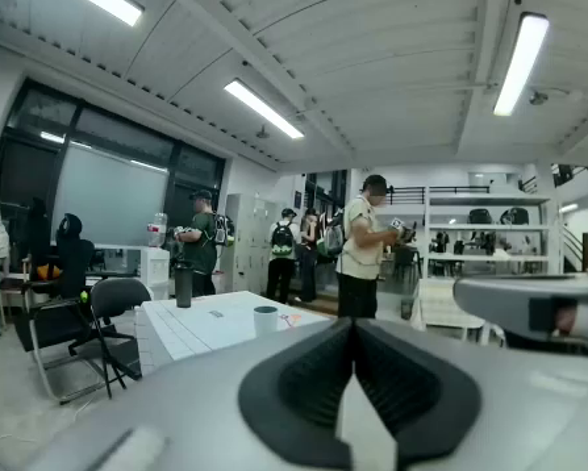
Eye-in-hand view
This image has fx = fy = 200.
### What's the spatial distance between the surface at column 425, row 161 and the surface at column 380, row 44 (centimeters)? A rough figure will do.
From the surface at column 425, row 161 to the surface at column 380, row 44 it is 224 cm.

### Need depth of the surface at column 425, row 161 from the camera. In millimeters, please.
From where the picture was taken, the surface at column 425, row 161 is about 2748 mm away.

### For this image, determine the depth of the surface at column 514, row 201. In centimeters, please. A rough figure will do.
The z-distance from the camera to the surface at column 514, row 201 is 163 cm.

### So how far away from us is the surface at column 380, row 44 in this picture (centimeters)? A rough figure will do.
The surface at column 380, row 44 has a depth from the camera of 118 cm.

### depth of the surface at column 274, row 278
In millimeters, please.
The camera is separated from the surface at column 274, row 278 by 3188 mm.

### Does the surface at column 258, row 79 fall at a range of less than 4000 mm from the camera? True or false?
True

